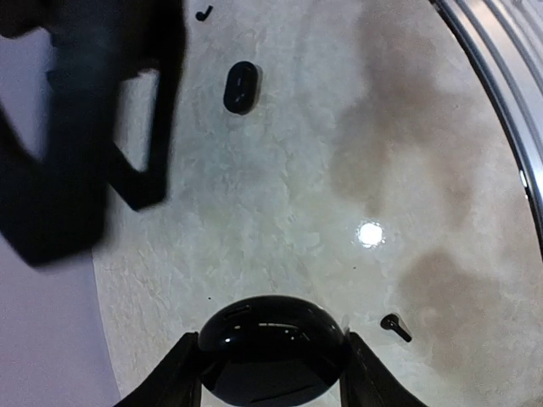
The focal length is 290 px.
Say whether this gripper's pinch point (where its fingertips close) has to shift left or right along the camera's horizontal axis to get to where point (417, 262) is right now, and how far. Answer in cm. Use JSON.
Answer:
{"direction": "right", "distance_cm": 12.5}

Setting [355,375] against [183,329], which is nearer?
[355,375]

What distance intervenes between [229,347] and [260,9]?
0.405 meters

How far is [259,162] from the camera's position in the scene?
0.317 meters

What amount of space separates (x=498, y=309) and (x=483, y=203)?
90mm

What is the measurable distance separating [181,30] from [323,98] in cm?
20.1

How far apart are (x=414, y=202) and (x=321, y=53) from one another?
18.5cm

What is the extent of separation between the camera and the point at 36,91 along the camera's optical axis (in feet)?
1.671

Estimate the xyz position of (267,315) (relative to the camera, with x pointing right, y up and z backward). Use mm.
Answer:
(0, -32, -74)

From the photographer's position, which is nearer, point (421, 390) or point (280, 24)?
point (421, 390)

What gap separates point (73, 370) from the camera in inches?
16.74

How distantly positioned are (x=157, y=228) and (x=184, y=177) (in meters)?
0.092

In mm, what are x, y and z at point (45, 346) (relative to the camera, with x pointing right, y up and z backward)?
(-437, -287, -397)

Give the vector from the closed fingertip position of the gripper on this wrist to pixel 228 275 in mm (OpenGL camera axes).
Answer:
(-47, -36, -233)

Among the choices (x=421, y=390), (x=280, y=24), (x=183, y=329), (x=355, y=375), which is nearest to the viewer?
(x=355, y=375)

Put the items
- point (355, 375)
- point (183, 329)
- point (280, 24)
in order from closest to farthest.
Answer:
1. point (355, 375)
2. point (280, 24)
3. point (183, 329)

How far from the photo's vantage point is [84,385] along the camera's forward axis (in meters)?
0.429

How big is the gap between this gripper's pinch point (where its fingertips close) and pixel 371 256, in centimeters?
17.4

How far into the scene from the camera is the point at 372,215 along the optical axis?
0.245m

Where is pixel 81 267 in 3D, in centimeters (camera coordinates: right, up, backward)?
(-40.6, -14.7, -52.6)

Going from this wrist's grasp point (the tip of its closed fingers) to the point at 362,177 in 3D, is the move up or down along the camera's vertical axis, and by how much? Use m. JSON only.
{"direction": "up", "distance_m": 0.073}

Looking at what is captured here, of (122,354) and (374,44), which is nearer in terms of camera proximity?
(374,44)

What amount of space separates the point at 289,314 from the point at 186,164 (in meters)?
0.340

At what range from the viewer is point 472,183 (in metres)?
0.199

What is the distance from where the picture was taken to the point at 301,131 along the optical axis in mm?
292

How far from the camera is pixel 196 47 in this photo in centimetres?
40.6

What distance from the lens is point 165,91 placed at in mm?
106
